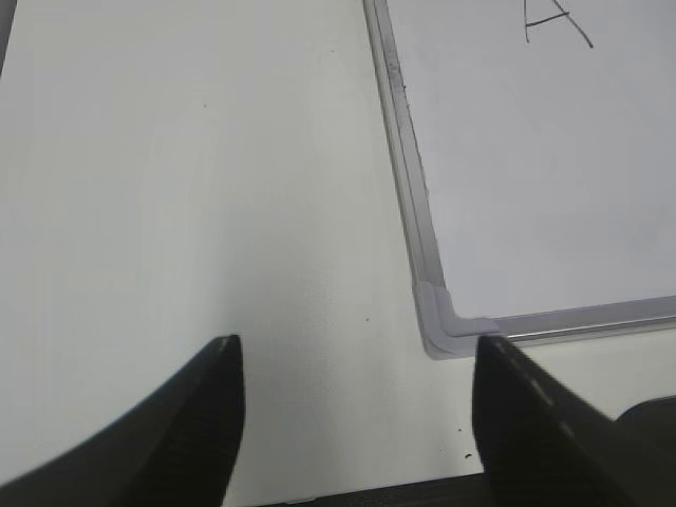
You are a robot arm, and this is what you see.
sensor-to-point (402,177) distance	36.7 centimeters
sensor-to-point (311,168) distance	38.4 centimeters
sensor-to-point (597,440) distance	7.6 centimeters
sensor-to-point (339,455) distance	29.8 centimeters
